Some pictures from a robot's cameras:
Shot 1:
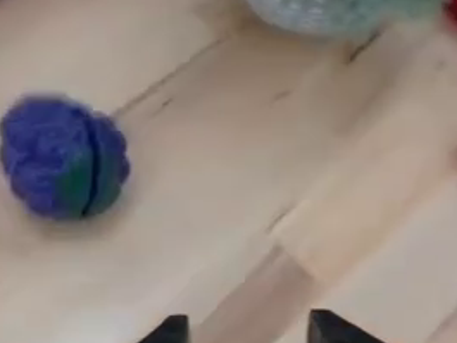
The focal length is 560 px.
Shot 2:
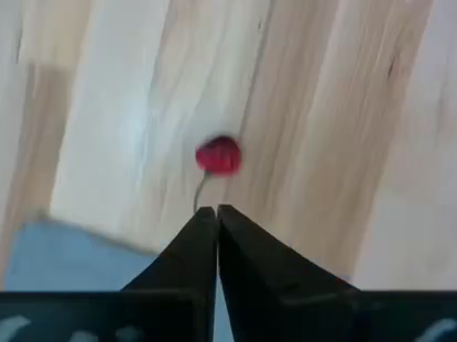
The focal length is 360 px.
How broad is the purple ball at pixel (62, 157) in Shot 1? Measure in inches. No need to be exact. about 2 inches
